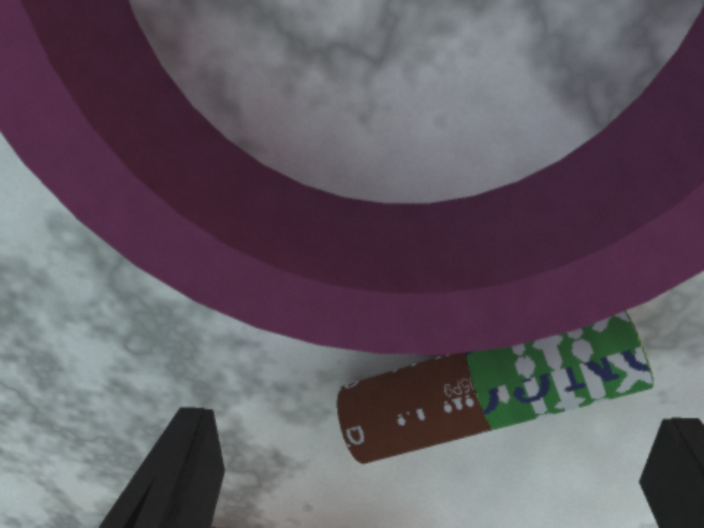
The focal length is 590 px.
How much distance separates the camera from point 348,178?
0.090m

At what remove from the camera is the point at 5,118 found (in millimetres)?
62

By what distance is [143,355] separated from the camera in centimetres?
11.1

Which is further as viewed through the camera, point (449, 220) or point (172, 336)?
point (172, 336)

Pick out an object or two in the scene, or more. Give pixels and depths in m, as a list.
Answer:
- battery (490, 389): 0.095 m

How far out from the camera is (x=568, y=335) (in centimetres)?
9.3

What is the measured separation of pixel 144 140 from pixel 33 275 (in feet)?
0.158

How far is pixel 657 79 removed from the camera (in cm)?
7.9

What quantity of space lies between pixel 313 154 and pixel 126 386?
0.205 feet

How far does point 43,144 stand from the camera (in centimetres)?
6.3

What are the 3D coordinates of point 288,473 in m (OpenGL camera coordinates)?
(-0.014, -0.045, -0.128)

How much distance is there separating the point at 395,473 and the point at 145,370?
56 mm

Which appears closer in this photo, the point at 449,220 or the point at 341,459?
the point at 449,220

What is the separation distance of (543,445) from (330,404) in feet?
0.143

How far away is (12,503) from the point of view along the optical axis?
13.9 centimetres

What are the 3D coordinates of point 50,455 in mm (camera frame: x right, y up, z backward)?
(-66, -42, -129)

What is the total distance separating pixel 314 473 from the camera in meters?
0.127
